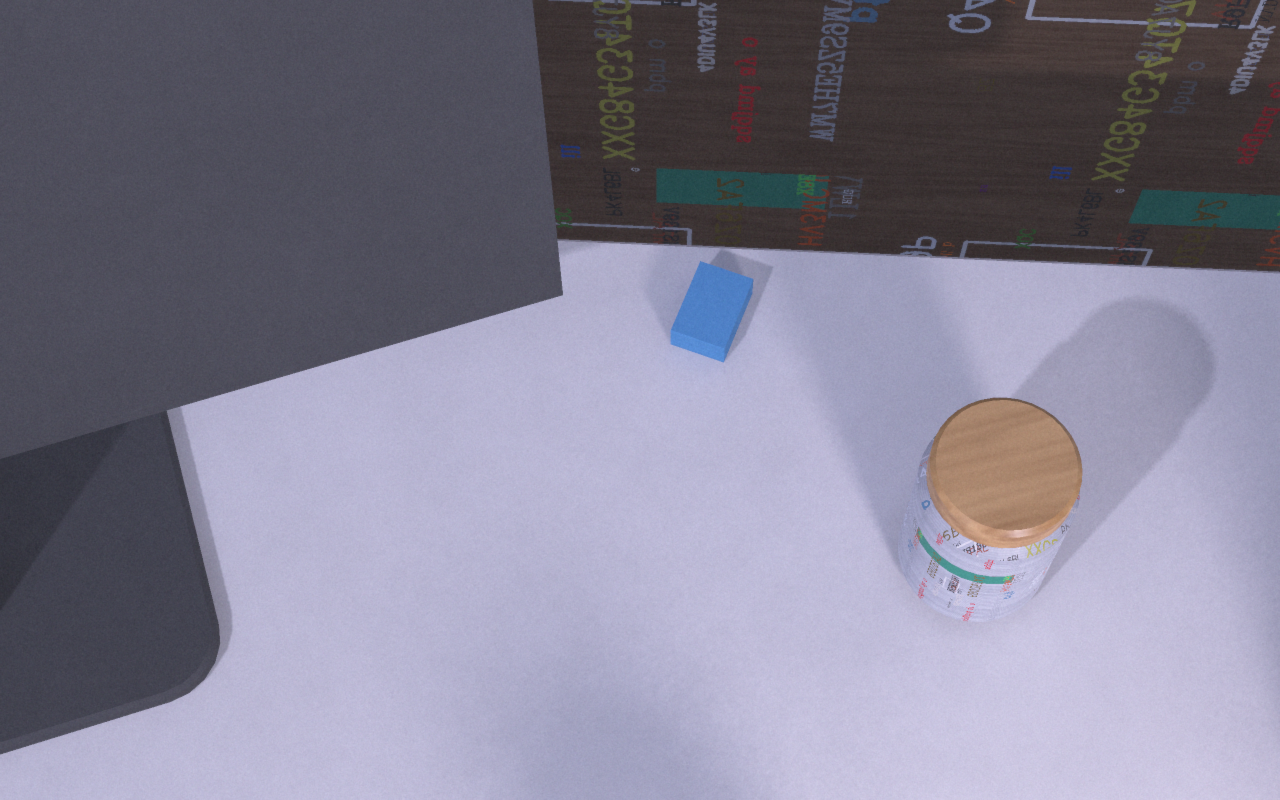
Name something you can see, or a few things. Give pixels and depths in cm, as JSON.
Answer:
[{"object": "block", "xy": [711, 311], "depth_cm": 84.5}]

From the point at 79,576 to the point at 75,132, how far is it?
0.275 meters

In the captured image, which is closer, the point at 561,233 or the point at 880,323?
the point at 880,323

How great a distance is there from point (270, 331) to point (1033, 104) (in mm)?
728

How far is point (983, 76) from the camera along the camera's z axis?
1283 millimetres

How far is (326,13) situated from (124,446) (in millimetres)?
315

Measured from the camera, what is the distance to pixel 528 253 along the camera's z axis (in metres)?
0.729

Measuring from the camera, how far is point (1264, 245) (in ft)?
4.783

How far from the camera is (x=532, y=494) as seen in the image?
0.826 meters

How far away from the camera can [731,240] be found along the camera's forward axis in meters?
1.498

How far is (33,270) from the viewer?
0.637m

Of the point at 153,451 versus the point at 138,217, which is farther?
the point at 153,451

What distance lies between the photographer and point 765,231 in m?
1.482

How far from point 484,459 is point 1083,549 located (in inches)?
9.86

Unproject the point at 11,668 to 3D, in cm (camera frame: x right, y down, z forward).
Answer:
(-24.9, 10.7, 78.7)

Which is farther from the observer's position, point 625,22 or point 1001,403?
point 625,22

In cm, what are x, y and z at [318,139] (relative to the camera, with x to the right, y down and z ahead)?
(-10.1, -8.2, 62.3)

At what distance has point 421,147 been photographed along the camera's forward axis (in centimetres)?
64.5
